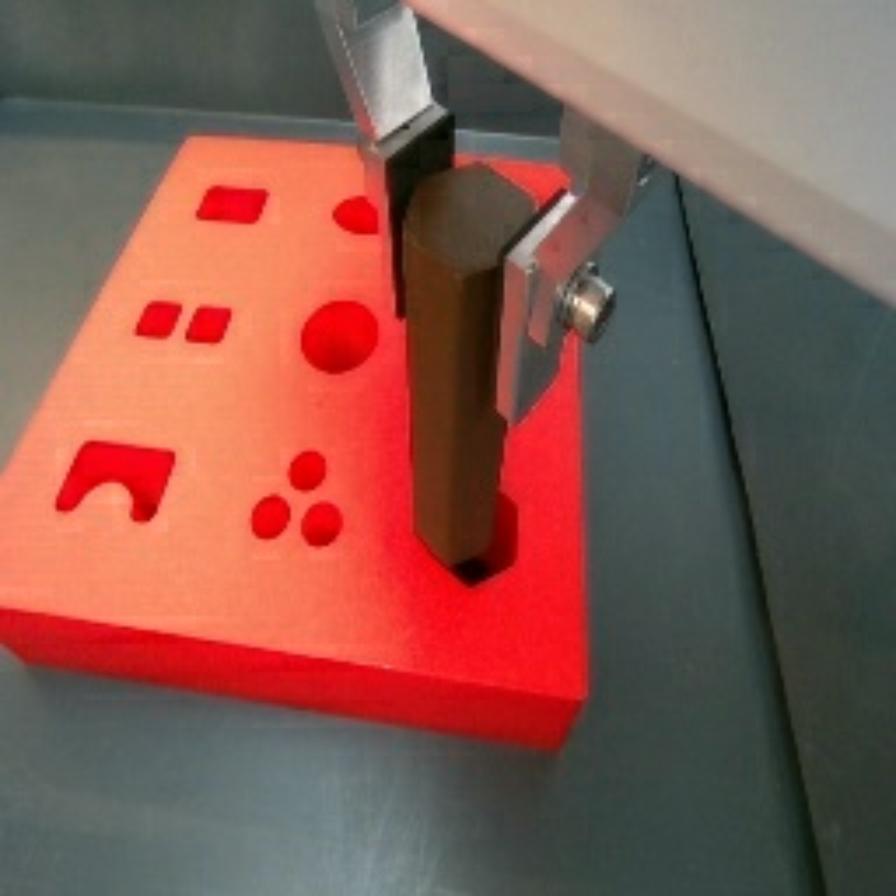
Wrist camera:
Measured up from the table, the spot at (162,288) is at 4.9cm.
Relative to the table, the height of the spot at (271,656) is 4.4cm.
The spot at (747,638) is 0.0cm above the table.
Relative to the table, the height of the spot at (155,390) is 4.9cm.
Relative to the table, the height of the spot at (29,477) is 4.8cm.
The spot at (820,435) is 3.6cm above the table.
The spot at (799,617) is 1.8cm above the table.
